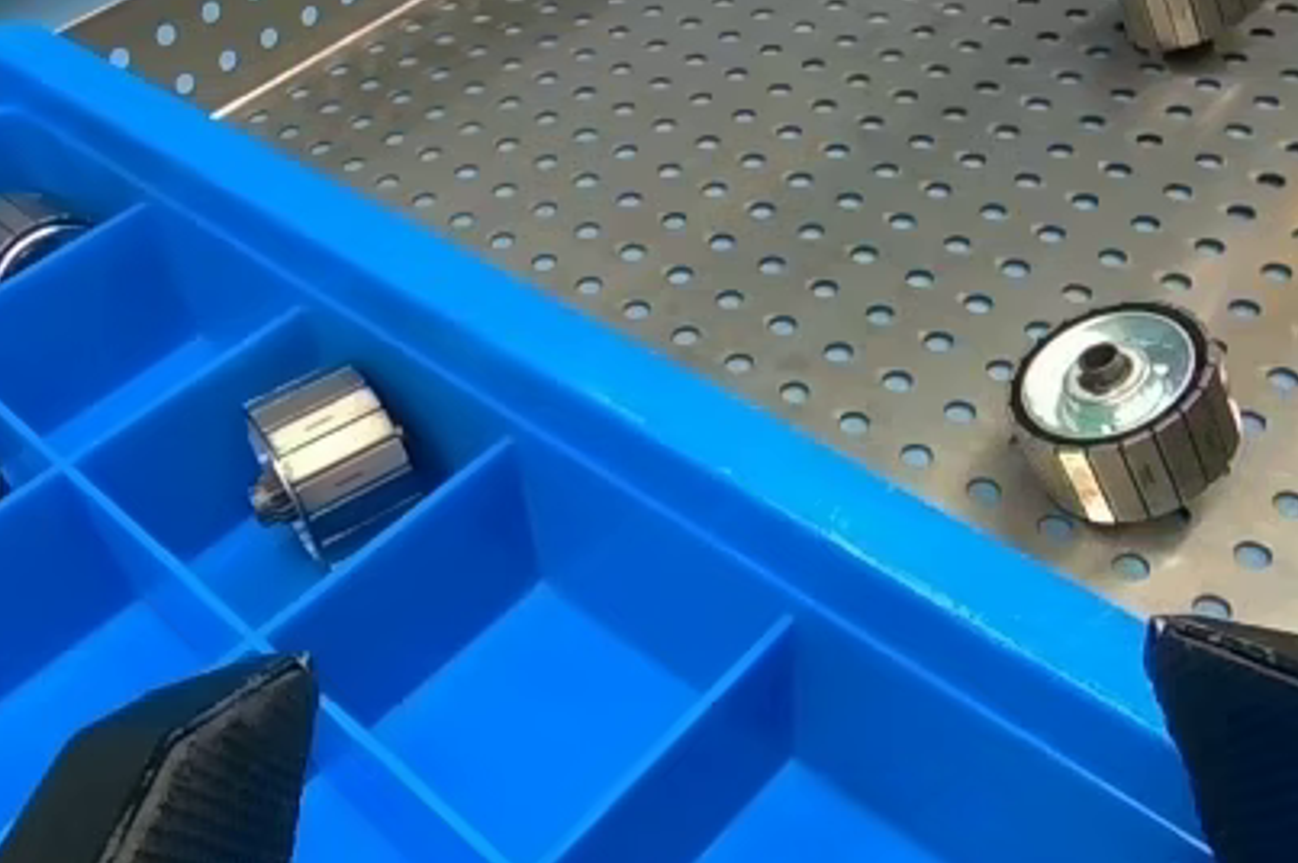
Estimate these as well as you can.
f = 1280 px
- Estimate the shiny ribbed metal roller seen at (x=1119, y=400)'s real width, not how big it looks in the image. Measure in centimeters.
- 3.9 centimeters
